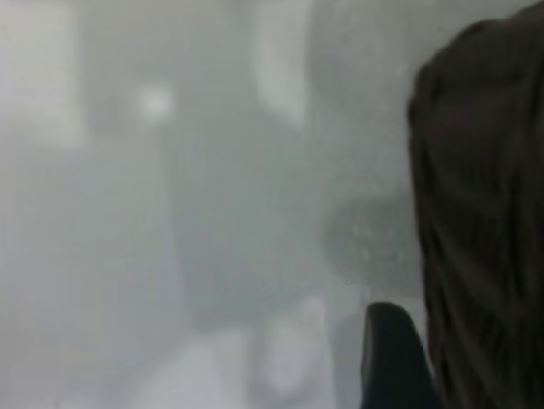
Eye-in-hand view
In this photo, of the point at (377, 131) and the point at (45, 132), the one closer to the camera is the point at (45, 132).
From the viewpoint of this photo, the point at (394, 36) is 200 millimetres away.
From the viewpoint of this photo, the point at (253, 68) is 190 millimetres away.
In camera coordinates, the point at (88, 270) has a depth of 189 millimetres.
The point at (327, 131) has a depth from the camera of 201 millimetres.
Measured from the camera, the point at (294, 62) is 193 millimetres away.
